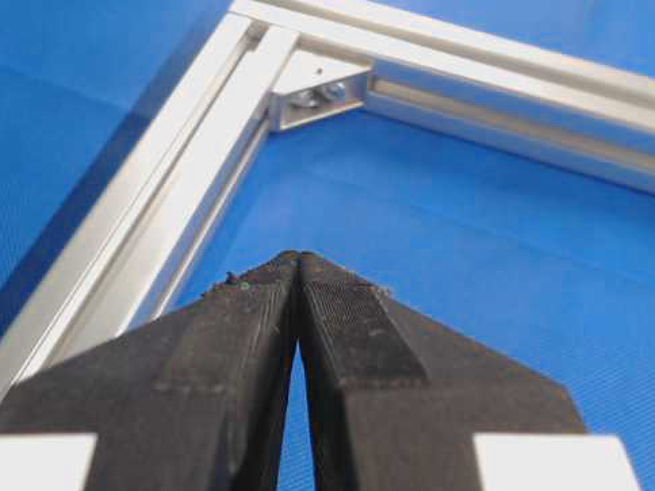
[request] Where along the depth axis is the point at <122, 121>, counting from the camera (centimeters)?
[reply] 31 centimeters.
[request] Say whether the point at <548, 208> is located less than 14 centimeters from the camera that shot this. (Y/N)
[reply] N
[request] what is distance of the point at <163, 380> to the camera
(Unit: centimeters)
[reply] It's roughly 8 centimeters from the lens.
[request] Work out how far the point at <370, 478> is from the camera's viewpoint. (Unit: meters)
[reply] Roughly 0.07 meters.
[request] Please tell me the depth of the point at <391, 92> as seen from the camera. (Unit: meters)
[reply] Its depth is about 0.32 meters.
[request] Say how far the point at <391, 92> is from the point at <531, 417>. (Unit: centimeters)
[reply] That's roughly 26 centimeters.
